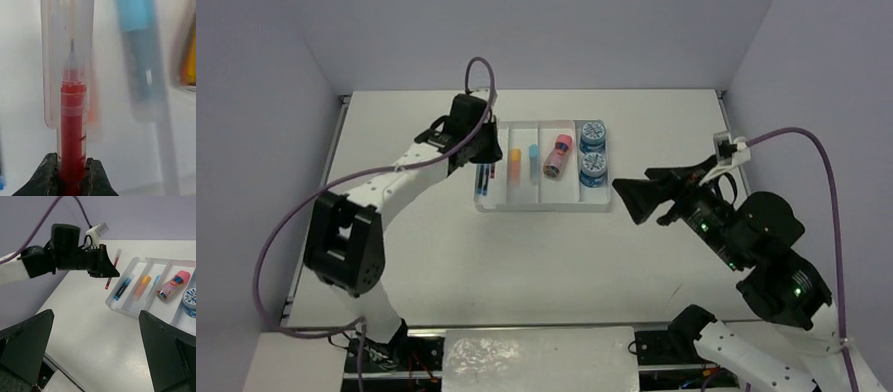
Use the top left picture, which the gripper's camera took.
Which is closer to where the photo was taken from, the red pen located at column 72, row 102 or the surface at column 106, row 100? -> red pen located at column 72, row 102
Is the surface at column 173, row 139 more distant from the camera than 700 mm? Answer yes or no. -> No
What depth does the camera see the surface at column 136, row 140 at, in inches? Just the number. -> 11.2
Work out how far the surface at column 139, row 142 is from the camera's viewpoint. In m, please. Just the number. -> 0.285
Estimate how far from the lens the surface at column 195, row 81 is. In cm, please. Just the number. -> 25.7
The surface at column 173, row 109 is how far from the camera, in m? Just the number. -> 0.292
